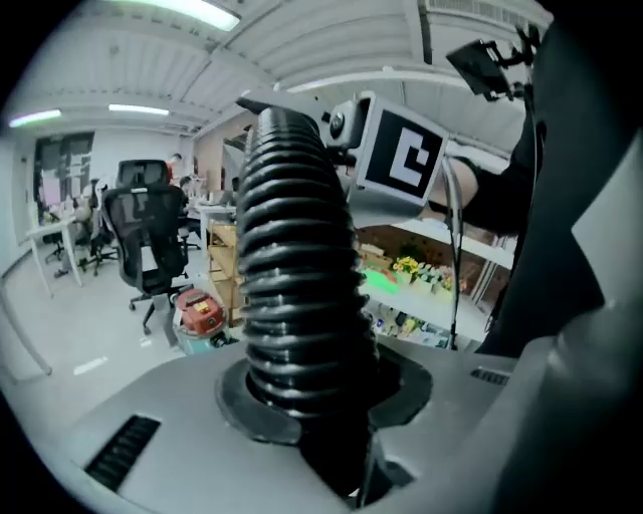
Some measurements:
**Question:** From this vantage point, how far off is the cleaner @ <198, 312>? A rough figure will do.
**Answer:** ~61 centimetres

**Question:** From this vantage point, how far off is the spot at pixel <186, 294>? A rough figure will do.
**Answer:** ~67 centimetres

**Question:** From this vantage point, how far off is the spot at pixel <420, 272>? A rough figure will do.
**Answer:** ~93 centimetres

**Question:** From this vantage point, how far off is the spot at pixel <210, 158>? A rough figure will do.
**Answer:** ~260 centimetres

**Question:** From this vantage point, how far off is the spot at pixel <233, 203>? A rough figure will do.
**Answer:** ~225 centimetres

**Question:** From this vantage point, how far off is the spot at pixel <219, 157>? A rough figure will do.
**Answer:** ~241 centimetres

